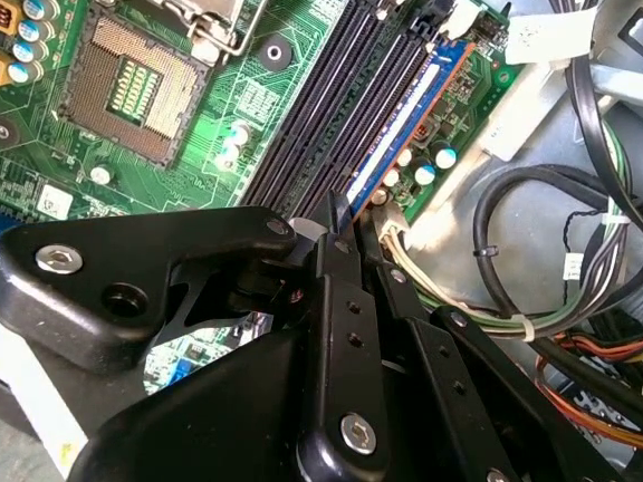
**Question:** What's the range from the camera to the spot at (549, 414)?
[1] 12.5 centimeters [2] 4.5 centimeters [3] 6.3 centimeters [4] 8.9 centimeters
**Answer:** 4

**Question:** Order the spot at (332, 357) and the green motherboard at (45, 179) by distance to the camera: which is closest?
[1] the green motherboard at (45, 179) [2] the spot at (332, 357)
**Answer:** 2

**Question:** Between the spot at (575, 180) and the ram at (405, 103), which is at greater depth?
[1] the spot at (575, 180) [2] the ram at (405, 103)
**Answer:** 1

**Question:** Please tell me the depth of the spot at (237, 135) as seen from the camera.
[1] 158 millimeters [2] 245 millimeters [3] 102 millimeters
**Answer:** 1

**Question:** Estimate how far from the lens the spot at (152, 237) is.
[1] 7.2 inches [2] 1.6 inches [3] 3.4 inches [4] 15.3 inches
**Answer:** 3

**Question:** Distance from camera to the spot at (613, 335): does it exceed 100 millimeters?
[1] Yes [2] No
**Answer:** 1

